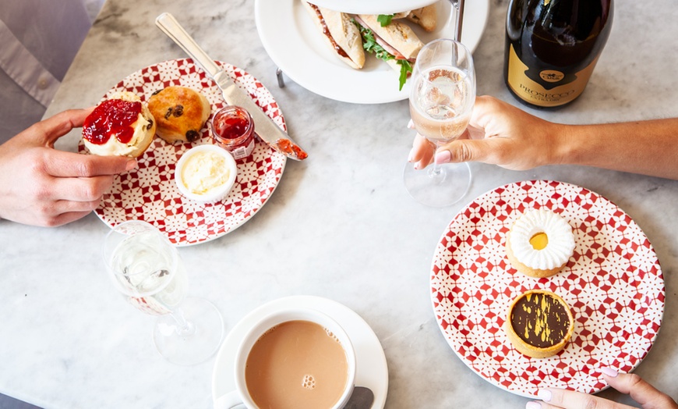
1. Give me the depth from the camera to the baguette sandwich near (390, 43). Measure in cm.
90.8
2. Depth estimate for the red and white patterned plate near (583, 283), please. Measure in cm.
80.7
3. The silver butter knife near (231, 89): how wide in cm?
1.7
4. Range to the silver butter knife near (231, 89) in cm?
92.1
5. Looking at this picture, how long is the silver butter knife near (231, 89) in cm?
21.0
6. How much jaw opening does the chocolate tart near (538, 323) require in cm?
5.9
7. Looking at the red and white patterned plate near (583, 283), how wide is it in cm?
21.1
